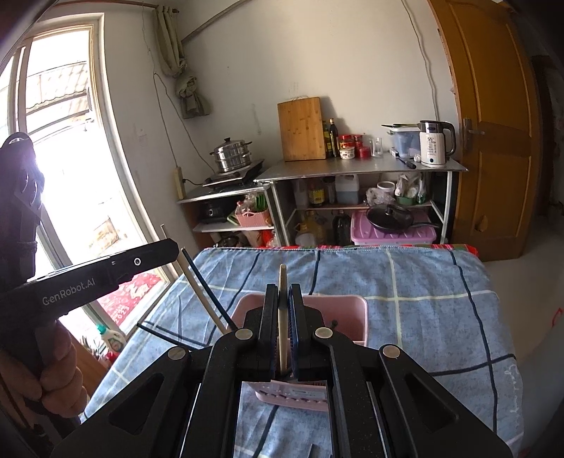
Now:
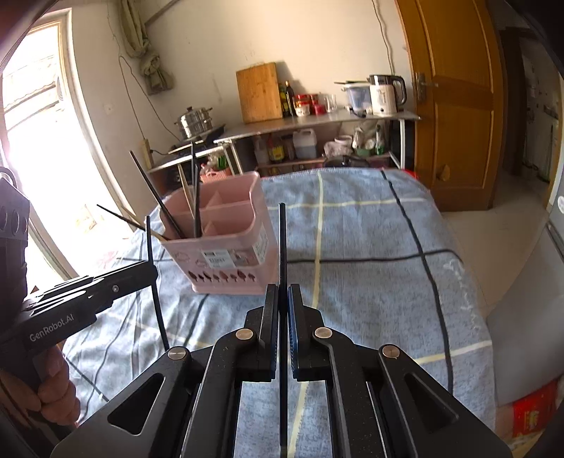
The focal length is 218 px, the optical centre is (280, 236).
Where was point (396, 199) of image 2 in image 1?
[467, 293]
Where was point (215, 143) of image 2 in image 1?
[255, 182]
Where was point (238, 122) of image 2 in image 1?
[277, 159]
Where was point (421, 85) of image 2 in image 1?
[468, 133]
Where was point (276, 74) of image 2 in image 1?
[320, 111]
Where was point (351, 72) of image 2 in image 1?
[395, 112]
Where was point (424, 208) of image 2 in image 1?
[492, 304]
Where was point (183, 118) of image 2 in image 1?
[221, 150]
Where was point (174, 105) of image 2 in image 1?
[210, 133]
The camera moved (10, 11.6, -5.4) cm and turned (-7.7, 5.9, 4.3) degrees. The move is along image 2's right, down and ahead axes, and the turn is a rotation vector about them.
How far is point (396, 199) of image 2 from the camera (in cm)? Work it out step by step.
In image 1: (467, 293)
Lens distortion: too large to triangulate
Depth by eye ≈ 39.1 cm
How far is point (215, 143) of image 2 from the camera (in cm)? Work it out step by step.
In image 1: (255, 182)
Lens distortion: too large to triangulate
Depth by eye ≈ 123.4 cm
